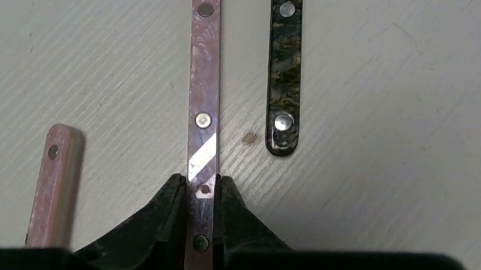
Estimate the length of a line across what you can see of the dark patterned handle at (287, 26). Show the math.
Physical span ≈ 1.2 cm
Edge pixels: (271, 26), (301, 27)
Span in the image = √((301 − 271)² + (27 − 26)²) = 30 px
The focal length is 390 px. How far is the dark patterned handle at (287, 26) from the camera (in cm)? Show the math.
Distance from the camera = focal length × physical span / span in the image = 390 × 1.2 / 30 = 15.6 cm
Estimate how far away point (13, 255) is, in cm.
3.4
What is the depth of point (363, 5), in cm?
15.7
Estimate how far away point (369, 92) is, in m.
0.151
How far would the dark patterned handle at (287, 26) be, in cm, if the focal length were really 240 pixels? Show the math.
Distance from the camera = focal length × physical span / span in the image = 240 × 1.2 / 30 = 9.6 cm
